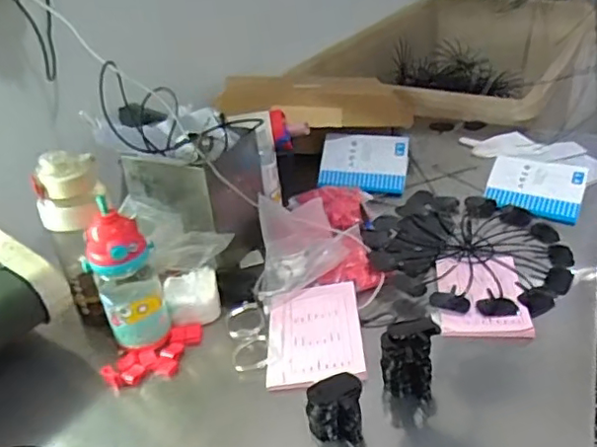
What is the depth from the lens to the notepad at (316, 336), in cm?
80.4
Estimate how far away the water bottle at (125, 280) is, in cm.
78.2
